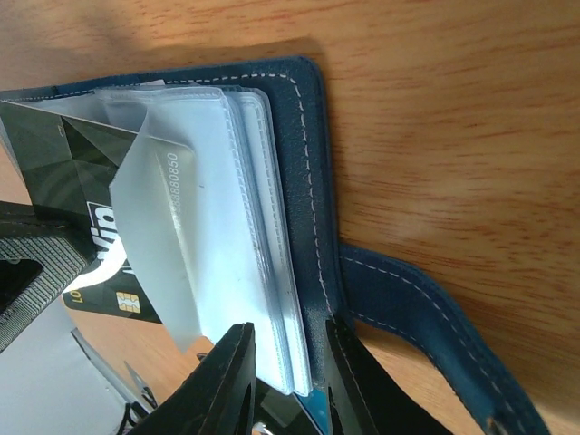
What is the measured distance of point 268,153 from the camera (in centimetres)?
7.4

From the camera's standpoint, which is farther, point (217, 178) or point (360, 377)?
point (217, 178)

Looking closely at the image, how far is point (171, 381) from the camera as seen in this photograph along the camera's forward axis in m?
0.294

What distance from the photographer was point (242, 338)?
0.083 m

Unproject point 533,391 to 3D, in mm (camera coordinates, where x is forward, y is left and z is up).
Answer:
(68, -47, -34)

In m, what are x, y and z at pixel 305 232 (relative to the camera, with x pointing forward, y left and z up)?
(0.081, -0.004, -0.004)

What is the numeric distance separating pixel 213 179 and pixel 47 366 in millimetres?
740

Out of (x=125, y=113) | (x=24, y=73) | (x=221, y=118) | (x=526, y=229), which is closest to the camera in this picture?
(x=526, y=229)

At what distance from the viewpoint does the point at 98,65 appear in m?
0.113

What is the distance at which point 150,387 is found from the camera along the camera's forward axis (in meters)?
0.389

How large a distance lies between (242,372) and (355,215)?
0.043 m

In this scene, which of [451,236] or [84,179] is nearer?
[451,236]

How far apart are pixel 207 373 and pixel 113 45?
9.3 centimetres

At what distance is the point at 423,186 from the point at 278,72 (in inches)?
1.31

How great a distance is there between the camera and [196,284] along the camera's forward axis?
11.8 cm

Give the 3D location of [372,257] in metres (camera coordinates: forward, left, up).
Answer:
(0.075, -0.018, -0.009)

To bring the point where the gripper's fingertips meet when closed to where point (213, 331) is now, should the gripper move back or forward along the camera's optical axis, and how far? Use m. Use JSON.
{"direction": "forward", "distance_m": 0.034}

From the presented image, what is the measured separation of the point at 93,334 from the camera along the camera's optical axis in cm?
48.9

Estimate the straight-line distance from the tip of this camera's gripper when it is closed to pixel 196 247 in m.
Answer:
0.039

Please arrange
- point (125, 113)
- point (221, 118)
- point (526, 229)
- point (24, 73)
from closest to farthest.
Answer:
point (526, 229)
point (221, 118)
point (125, 113)
point (24, 73)

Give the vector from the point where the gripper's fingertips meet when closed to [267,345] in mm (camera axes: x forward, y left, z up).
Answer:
(12, 7, -6)

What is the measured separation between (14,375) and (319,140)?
75.7 cm

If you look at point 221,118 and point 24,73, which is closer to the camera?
point 221,118

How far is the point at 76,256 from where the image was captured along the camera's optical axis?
0.114 m

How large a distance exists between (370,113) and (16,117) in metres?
0.092

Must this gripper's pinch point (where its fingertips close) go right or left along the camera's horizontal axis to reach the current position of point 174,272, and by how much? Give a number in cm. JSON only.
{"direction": "left", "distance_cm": 3.6}

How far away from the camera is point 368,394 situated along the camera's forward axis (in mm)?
59
